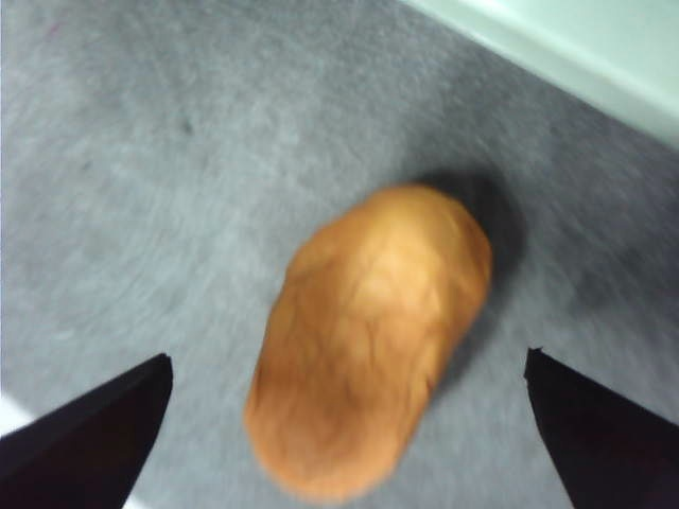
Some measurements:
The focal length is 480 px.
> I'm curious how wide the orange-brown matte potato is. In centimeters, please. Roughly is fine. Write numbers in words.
five centimetres
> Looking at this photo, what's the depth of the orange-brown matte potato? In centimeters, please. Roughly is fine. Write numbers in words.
eleven centimetres
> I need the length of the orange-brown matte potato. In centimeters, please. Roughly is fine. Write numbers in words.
nine centimetres
